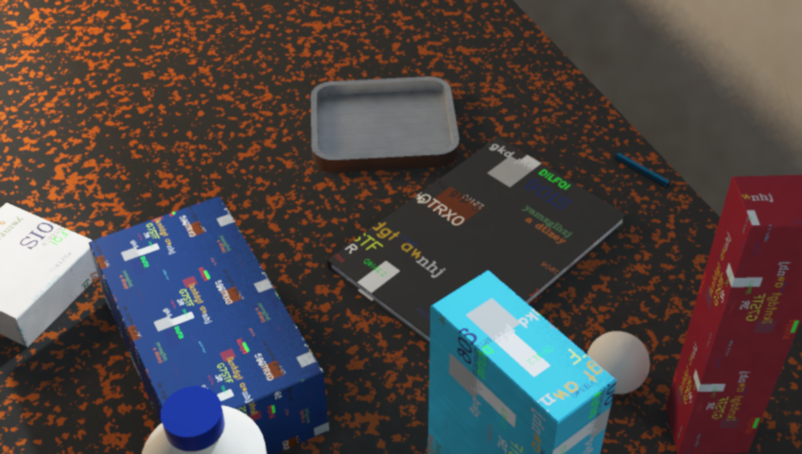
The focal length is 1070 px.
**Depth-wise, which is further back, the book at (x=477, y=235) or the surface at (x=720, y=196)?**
the surface at (x=720, y=196)

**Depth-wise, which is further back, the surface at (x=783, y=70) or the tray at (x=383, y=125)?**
the surface at (x=783, y=70)

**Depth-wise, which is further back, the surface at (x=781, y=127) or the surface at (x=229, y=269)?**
the surface at (x=781, y=127)

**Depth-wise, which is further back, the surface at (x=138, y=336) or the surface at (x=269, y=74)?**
the surface at (x=269, y=74)

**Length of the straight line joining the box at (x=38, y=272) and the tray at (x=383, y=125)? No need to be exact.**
around 30 centimetres

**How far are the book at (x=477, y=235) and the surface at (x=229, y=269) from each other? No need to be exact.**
around 19 centimetres

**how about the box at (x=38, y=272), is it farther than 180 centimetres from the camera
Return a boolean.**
false

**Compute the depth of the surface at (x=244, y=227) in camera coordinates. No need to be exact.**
around 80 centimetres

